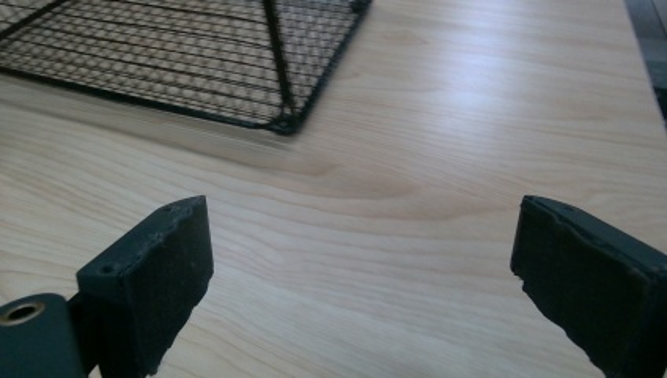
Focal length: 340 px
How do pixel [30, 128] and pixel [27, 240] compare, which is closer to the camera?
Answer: Pixel [27, 240]
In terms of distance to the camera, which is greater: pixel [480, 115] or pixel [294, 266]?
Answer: Pixel [480, 115]
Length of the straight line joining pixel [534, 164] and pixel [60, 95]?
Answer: 14.0 inches
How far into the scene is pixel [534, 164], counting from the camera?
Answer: 8.4 inches
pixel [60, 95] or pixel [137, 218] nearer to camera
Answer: Pixel [137, 218]
